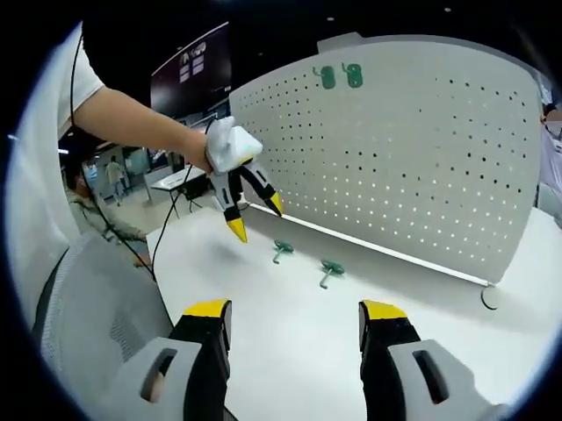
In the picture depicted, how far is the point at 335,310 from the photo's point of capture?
0.749 feet

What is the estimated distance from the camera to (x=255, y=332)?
205 mm

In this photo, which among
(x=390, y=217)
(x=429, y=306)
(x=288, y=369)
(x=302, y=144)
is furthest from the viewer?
(x=302, y=144)

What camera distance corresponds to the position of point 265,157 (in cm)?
45.2

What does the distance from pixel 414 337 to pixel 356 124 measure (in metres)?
0.296

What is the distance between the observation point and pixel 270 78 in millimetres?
333

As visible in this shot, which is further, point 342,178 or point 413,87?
point 342,178

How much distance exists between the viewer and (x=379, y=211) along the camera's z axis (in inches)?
11.83

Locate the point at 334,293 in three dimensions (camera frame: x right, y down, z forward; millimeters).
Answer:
(63, 116, 256)

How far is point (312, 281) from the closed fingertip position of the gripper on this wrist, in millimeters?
166

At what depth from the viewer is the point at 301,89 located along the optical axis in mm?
300

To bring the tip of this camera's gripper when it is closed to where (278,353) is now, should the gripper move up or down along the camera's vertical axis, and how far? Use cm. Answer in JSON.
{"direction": "down", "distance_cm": 10.8}

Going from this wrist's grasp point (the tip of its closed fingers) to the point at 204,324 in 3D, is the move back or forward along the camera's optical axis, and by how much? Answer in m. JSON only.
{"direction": "back", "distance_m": 0.053}

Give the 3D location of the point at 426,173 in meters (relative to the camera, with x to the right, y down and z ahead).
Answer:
(0.199, -0.063, 0.218)

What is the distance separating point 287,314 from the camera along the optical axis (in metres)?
0.230

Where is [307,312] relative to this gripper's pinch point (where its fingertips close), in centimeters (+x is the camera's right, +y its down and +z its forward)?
(1.1, 7.8, 10.3)

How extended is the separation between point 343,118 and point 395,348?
0.315m

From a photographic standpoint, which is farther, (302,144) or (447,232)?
(302,144)

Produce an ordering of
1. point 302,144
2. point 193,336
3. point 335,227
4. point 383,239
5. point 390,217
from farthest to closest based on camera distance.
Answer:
point 335,227
point 302,144
point 383,239
point 390,217
point 193,336

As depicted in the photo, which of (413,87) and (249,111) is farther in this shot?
(249,111)

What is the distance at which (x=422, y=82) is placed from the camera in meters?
0.158

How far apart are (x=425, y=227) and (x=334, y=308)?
0.638ft

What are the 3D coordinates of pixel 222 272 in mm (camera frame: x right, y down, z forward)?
(-129, 106, 319)

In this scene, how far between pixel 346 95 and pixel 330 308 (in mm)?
331

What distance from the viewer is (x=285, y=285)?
0.282 m

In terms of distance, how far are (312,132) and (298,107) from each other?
0.062 metres

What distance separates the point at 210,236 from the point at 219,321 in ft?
1.325
